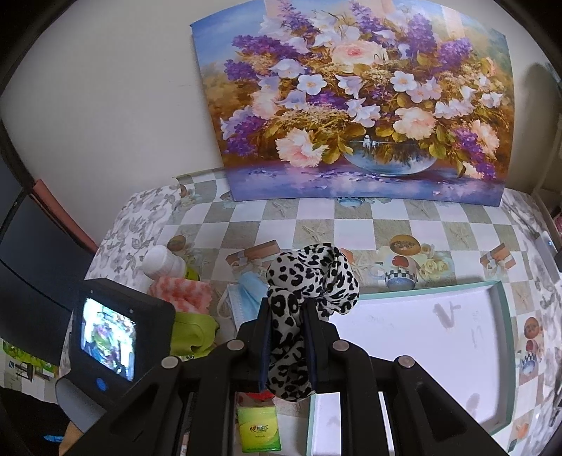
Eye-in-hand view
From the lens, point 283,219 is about 38.7 cm away.
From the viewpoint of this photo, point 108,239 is 51.1 cm away.
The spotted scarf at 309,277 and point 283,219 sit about 28.1 cm from each other.
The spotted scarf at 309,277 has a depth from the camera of 11.4 cm.
